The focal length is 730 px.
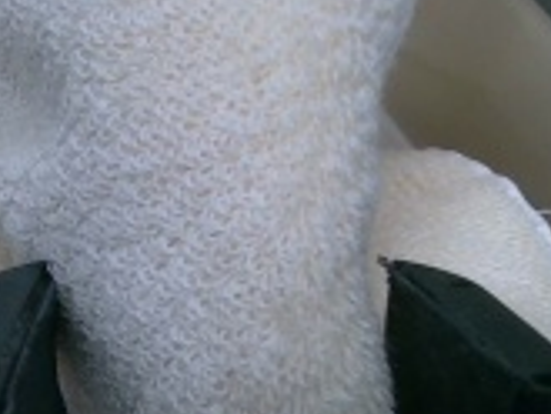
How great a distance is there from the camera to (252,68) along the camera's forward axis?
0.09 meters

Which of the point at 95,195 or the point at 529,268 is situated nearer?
the point at 95,195

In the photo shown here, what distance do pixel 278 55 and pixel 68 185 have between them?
0.03m

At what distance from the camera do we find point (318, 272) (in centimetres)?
8.7

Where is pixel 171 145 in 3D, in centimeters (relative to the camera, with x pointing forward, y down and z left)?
(9.1, -0.8, 1.3)

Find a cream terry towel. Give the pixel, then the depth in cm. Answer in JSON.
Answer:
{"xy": [208, 212], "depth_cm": 8.9}

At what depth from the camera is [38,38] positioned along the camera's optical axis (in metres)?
0.10

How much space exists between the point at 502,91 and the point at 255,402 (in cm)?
13.0

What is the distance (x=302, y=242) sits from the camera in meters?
0.09

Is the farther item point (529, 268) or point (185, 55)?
point (529, 268)

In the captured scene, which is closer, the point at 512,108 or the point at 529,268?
the point at 529,268

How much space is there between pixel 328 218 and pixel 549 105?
11.1cm

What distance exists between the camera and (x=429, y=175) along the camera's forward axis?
16.4 centimetres

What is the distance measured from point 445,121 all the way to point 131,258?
0.14m

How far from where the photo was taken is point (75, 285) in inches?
3.24

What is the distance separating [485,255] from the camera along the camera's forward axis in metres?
0.14

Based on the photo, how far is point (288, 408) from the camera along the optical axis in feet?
0.28

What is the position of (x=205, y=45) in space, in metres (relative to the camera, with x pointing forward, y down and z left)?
(0.093, -0.020, 0.009)
